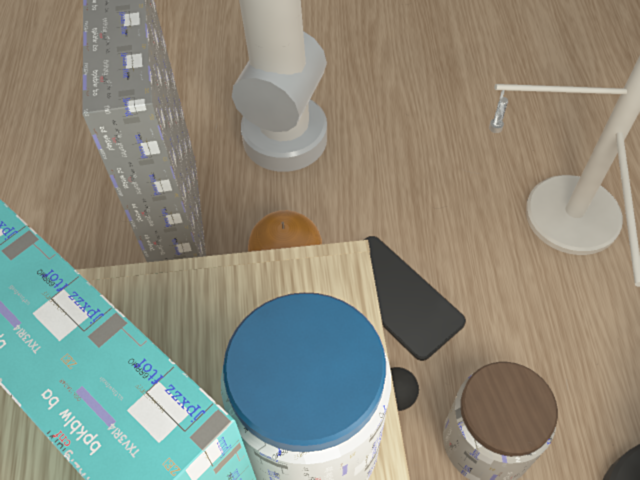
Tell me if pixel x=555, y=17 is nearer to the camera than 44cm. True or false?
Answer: False
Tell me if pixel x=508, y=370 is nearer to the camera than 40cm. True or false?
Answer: False
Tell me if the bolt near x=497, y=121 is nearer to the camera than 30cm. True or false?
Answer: False
